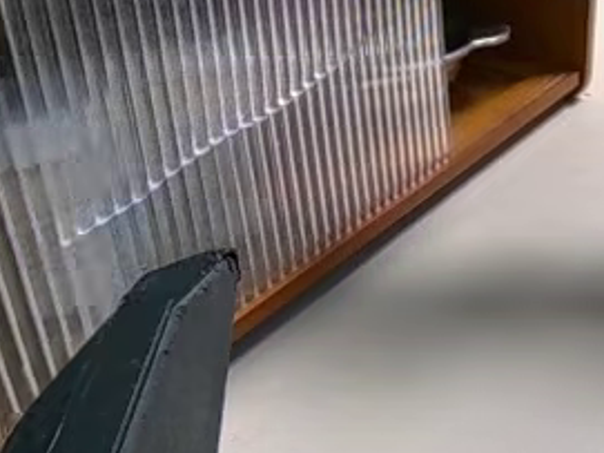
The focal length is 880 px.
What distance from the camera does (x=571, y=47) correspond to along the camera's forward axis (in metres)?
0.541

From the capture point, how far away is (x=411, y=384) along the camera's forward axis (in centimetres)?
31.5

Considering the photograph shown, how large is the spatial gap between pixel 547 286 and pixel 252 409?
0.137m

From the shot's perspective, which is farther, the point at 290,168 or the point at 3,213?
the point at 290,168

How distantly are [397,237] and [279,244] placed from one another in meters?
0.077

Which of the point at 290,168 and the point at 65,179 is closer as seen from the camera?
the point at 65,179

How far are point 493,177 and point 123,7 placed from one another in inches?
9.77

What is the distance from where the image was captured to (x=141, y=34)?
283 millimetres

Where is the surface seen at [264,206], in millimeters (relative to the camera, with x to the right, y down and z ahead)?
(-14, -8, 347)

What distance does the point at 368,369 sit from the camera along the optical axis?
1.066 feet

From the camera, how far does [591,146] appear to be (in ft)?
1.623

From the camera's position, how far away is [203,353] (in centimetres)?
9.6

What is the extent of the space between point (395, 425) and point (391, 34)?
17.3 centimetres

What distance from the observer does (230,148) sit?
32.4cm

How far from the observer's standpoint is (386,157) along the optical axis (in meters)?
0.404

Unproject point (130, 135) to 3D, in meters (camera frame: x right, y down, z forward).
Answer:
(-0.053, -0.029, 0.289)

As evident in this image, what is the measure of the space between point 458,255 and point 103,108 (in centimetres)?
18.1

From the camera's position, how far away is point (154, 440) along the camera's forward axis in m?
0.077

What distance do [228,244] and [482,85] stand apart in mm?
258

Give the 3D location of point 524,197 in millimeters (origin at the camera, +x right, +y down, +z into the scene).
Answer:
(115, -15, 443)
